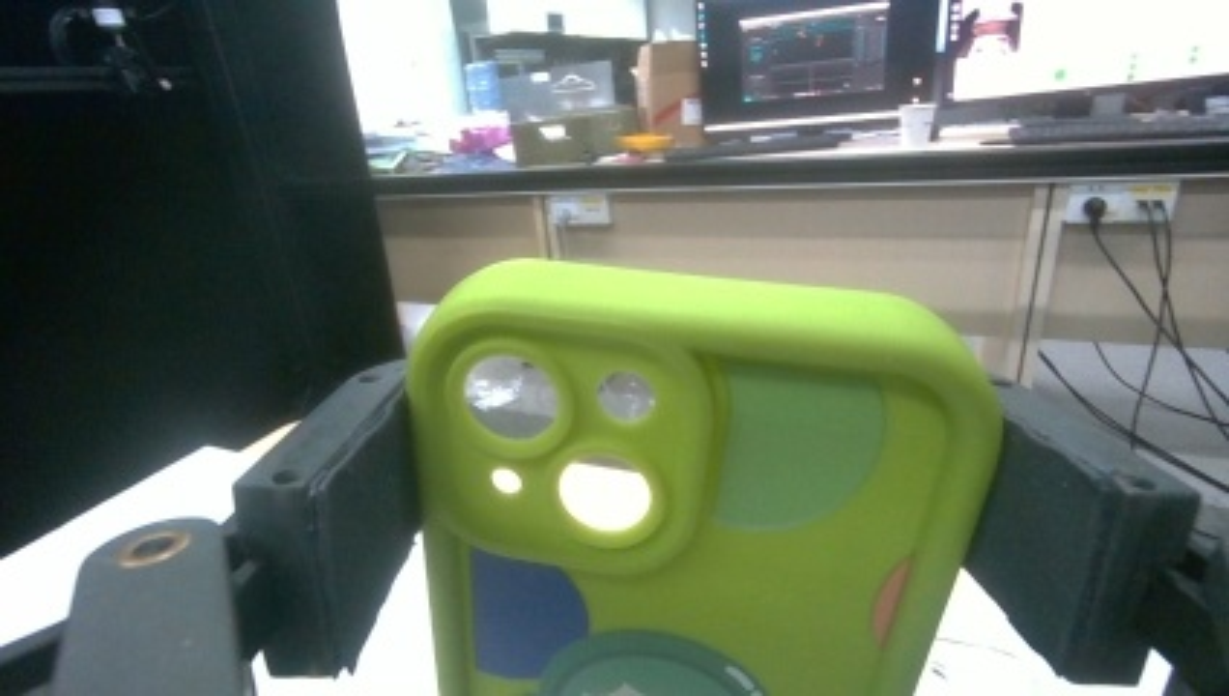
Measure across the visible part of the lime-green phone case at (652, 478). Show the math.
Physical size: about 6.7 cm
Endpoints: (421, 478), (989, 478)
Size in the image = 989 - 421 = 568 px
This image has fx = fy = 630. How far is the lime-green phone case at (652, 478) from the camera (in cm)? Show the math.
Distance = focal length * physical size / size in the image = 630 * 6.7 / 568 = 7.4 cm
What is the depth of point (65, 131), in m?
1.124
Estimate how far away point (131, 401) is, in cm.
121.1
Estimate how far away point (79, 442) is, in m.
1.124
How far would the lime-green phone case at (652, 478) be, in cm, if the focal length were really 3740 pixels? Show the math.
Distance = focal length * physical size / size in the image = 3740 * 6.7 / 568 = 44.1 cm
